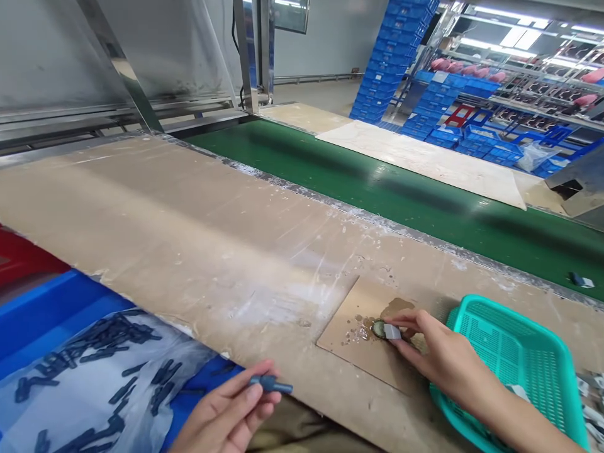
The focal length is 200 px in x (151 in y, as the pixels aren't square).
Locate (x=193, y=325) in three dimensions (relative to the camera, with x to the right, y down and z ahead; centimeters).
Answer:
(-14.7, 18.0, 28.7)

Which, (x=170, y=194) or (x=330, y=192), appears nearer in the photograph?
(x=170, y=194)

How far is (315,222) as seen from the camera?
1.464 ft

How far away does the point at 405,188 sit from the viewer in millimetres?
602

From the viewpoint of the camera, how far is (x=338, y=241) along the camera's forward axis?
0.41 m

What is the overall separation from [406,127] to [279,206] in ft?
10.03

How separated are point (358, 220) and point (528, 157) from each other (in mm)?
4100

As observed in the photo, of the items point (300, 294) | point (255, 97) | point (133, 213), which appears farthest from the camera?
point (255, 97)

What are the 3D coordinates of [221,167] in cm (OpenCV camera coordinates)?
(-21.0, -20.6, 54.9)

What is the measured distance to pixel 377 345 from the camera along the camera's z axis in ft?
0.93

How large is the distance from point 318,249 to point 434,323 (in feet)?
0.76

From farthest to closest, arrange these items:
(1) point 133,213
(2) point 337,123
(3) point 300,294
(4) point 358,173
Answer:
(2) point 337,123 > (4) point 358,173 > (1) point 133,213 > (3) point 300,294

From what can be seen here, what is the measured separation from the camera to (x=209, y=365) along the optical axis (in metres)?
0.42

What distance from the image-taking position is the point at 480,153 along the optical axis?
2607 mm

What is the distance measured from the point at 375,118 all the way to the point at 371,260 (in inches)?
124.49

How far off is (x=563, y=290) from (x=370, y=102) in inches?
121.68

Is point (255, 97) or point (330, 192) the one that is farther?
point (255, 97)

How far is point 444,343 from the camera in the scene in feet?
0.67

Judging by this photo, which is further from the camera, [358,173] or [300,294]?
[358,173]

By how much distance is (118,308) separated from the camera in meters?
0.48

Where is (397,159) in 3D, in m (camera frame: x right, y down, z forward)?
(0.373, -0.343, 0.743)

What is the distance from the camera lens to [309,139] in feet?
2.51

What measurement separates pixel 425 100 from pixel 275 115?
2.43m
